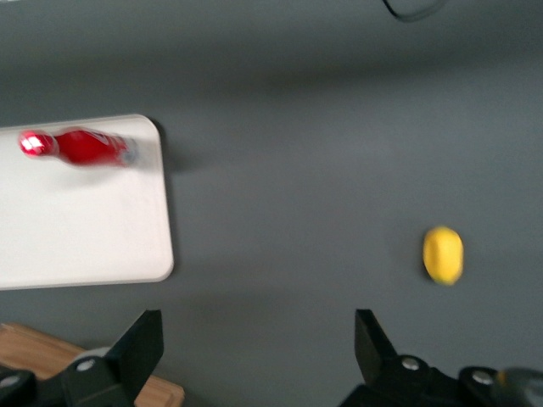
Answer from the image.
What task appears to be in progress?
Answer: The gripper appears to be positioned to pick up or move objects on the surface.
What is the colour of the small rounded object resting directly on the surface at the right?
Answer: Yellow
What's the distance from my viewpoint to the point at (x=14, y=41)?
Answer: 52.3 centimeters
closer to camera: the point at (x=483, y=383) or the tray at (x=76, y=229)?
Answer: the point at (x=483, y=383)
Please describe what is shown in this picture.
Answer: A grey surface holds a pale tray with a red bottle-shaped object on it, a yellow rounded object to the right, and part of a wooden item at the lower left, with black gripper fingers visible along the bottom edge.
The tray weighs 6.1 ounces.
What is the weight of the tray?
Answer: 6.1 ounces
